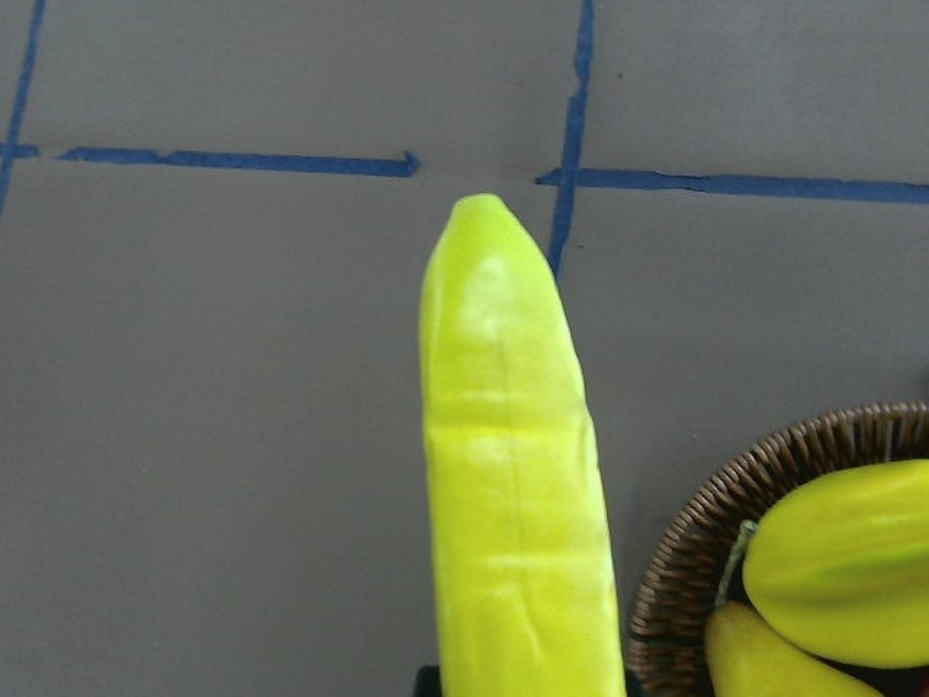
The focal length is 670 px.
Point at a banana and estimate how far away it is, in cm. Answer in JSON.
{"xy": [527, 617], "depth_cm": 11.3}
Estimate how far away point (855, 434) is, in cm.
27.3
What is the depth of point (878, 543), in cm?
24.1
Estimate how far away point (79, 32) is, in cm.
44.5
